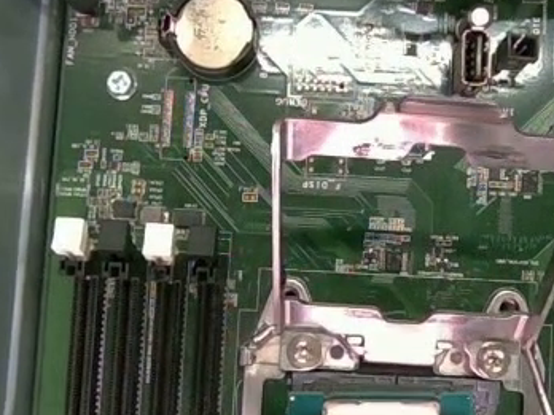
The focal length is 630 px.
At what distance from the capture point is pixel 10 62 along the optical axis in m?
0.153

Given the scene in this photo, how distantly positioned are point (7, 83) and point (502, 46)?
0.391 feet

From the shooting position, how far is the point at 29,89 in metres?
0.162

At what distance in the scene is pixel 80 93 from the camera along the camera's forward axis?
170 millimetres

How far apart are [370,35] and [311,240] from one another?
0.184ft

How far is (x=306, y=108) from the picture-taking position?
165 mm

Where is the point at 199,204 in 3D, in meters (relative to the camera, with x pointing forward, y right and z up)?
(0.165, -0.019, 0.001)

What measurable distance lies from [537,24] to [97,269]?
0.423 ft

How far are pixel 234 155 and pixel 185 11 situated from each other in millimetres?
38

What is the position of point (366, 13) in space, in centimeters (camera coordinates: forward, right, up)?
(16.5, 2.4, 5.1)

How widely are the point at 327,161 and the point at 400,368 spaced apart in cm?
5.5

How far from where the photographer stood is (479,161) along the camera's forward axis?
0.158m

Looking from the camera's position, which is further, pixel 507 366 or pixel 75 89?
pixel 75 89

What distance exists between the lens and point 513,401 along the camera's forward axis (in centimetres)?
15.3

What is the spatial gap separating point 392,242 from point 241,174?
0.140 feet

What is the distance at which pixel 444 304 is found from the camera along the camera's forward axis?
0.158 meters

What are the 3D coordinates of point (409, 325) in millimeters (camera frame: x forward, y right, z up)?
(153, 33, -29)

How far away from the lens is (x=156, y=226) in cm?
14.7

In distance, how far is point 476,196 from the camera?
0.159 metres
